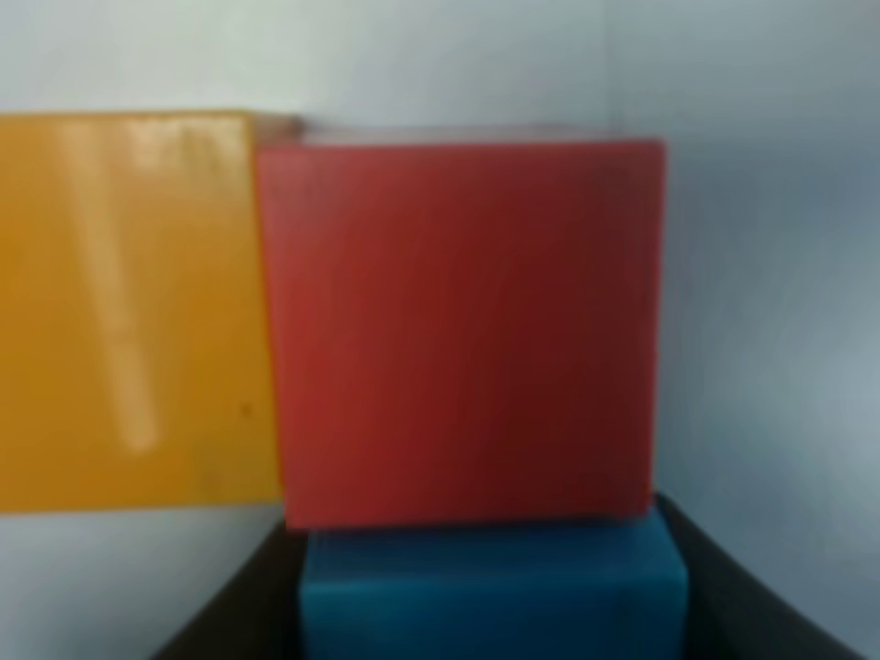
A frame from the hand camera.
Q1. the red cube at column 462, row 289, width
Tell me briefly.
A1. I'd put it at 41 mm.

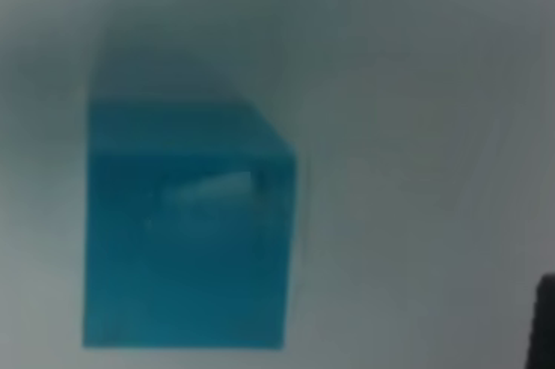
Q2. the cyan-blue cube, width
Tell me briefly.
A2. I'd put it at 39 mm.

